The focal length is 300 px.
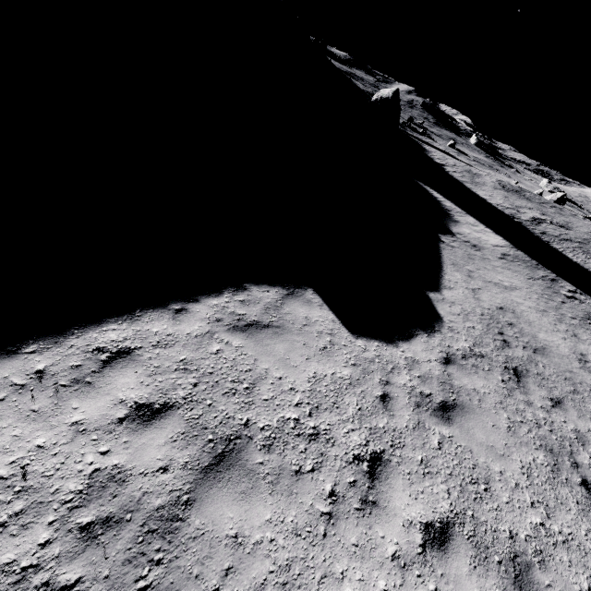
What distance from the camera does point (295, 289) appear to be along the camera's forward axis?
288 inches

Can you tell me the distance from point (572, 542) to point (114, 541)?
6328 mm

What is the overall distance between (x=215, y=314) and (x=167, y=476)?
9.43ft

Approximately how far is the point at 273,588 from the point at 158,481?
1628 mm

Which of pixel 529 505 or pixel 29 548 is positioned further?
pixel 529 505

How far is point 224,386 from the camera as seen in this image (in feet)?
15.0

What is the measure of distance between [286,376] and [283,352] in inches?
21.5

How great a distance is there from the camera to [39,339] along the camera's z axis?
418cm

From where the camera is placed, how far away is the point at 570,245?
65.4 ft

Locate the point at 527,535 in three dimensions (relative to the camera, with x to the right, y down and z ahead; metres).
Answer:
(3.41, 3.52, 4.34)

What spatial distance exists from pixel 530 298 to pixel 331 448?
12641 mm

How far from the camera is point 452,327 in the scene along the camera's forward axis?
851 centimetres

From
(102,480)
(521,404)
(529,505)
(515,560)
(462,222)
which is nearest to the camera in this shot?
(102,480)

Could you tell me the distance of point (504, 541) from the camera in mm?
4141

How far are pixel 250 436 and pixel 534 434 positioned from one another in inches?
237

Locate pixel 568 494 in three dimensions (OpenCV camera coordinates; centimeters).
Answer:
(480, 350, 520)

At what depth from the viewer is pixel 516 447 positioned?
5680 millimetres

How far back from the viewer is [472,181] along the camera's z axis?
1014 inches

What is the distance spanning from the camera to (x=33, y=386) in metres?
3.70

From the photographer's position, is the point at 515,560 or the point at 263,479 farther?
the point at 515,560

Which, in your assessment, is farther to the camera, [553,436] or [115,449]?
[553,436]

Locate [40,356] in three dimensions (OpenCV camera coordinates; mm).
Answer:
(-3456, 831, 4000)

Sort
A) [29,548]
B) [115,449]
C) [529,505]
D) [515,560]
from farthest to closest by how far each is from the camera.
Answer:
[529,505] → [515,560] → [115,449] → [29,548]
